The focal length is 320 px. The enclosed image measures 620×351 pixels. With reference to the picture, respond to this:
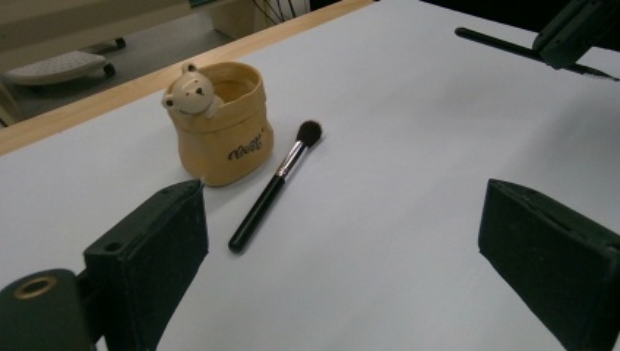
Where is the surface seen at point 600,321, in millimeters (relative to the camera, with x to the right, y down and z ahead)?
(56, 28, 61)

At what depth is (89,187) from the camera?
11.12 inches

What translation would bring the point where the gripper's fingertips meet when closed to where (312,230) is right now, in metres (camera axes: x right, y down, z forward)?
(-0.009, 0.035, 0.131)

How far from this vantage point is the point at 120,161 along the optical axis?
30.5 centimetres

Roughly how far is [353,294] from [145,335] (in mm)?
162

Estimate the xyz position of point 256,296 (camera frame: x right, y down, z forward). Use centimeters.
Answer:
(-3.6, 8.0, 21.0)

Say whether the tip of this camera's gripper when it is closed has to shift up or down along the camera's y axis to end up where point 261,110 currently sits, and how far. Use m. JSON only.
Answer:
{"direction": "up", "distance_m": 0.060}

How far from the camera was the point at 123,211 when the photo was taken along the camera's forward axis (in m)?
0.263

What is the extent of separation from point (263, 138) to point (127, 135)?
0.541 ft

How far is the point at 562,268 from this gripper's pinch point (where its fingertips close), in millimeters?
65

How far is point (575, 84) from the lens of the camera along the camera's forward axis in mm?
373

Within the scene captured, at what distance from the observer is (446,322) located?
0.638 feet

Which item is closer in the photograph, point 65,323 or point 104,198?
point 65,323

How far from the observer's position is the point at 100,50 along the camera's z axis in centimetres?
186.7

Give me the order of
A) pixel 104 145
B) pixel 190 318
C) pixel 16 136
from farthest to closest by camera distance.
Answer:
pixel 16 136, pixel 104 145, pixel 190 318

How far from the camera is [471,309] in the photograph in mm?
199

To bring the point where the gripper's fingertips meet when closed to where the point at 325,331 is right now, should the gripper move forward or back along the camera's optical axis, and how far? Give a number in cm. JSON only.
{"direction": "forward", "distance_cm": 8.0}

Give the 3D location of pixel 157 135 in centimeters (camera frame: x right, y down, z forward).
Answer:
(-16.1, -4.2, 33.2)

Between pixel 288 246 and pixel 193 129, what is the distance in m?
0.111

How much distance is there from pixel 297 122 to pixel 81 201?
8.33 inches

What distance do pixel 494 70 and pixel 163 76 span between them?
45.2 centimetres

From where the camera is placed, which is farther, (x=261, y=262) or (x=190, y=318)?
(x=261, y=262)

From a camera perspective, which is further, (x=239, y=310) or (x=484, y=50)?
(x=484, y=50)

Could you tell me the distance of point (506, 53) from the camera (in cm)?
43.3

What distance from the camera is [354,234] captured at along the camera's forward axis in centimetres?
24.0

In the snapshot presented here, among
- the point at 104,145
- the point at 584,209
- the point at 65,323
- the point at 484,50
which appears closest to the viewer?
the point at 65,323

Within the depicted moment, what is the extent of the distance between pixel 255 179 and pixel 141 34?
2201 millimetres
